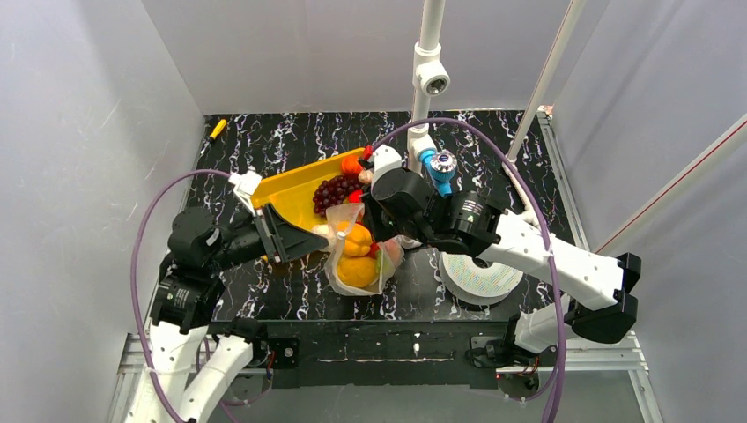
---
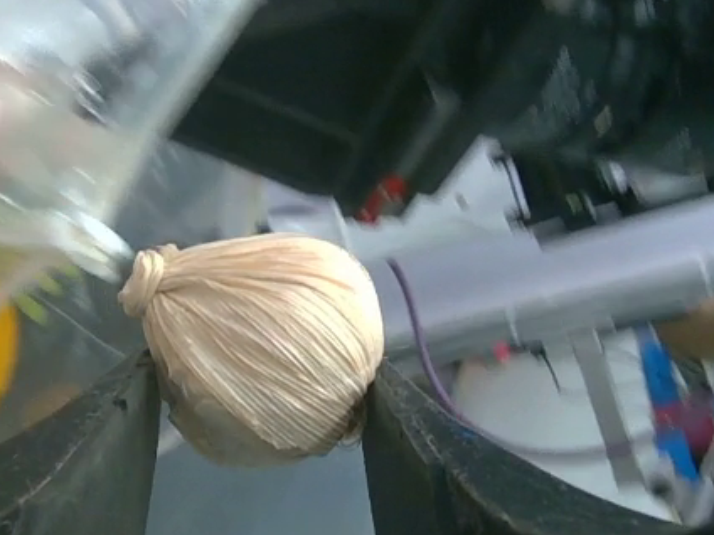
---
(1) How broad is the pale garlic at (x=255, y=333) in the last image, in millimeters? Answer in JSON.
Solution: {"result_mm": 42}
